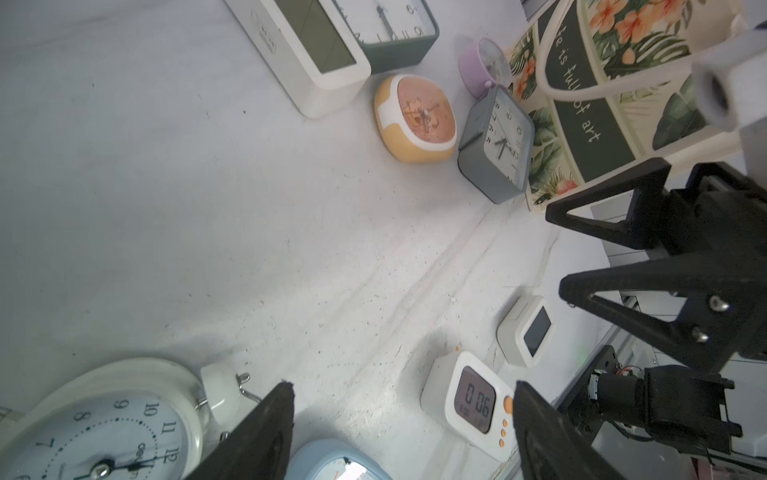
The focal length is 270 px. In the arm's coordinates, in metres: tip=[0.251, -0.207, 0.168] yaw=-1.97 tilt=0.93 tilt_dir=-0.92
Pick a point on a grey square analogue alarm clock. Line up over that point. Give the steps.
Grey square analogue alarm clock: at (496, 145)
Where the gripper would land: (292, 358)
Offset right in the image ~ 0.228 m
Offset up in the image ~ 0.243 m
Image right, in the arm's axes = (cos(yaw), sin(yaw)) = (cos(-1.97), sin(-1.97)) = (-0.389, -0.921)
Image up, in the arm's axes = (-sin(yaw), cos(yaw)) = (0.921, -0.389)
Move = offset right * image right + offset up * image up = 0.228 * (-0.389, -0.921) + 0.243 * (0.921, -0.389) = (0.135, -0.305) m
Goal = tip + move = (0.251, -0.207) + (0.135, -0.305) = (0.386, -0.512) m
Distance to move = sqrt(0.135**2 + (-0.305)**2) = 0.334 m
Lined up before the move (within 0.02 m)? 0.334 >= 0.02, so no
